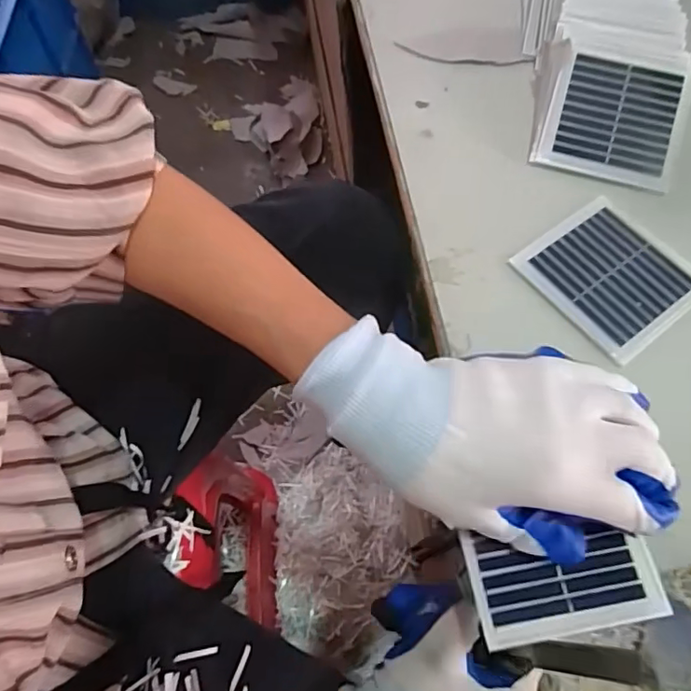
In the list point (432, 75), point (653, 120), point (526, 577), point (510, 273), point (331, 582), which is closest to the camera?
point (526, 577)

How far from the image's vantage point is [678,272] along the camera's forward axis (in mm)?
347

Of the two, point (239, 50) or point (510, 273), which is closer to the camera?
point (510, 273)

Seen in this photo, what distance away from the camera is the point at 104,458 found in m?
0.396

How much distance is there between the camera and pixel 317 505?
948 millimetres

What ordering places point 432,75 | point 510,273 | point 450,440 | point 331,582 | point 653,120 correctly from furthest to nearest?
point 331,582, point 432,75, point 653,120, point 510,273, point 450,440

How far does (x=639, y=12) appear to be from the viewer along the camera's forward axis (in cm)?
42.0

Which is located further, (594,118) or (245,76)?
(245,76)

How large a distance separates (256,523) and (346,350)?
68.0 cm

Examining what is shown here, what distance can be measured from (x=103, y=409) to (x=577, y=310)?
13.98 inches

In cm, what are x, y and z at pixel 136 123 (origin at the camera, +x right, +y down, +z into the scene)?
(-10.6, -11.3, 27.6)

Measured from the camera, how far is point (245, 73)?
62.13 inches

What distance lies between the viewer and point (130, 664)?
391 mm

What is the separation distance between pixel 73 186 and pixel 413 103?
0.875ft

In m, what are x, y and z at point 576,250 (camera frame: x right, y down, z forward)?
(0.153, -0.063, 0.355)

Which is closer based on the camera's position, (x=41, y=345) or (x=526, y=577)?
(x=526, y=577)

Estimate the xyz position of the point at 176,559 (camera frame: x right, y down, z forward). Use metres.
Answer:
(-0.163, 0.207, 0.531)

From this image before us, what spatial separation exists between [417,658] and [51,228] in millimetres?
279

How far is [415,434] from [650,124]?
313 millimetres

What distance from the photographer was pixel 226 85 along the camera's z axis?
1.552m

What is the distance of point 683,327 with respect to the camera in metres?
0.334

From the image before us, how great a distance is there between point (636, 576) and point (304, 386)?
0.190 metres

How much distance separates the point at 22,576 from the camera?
0.822ft
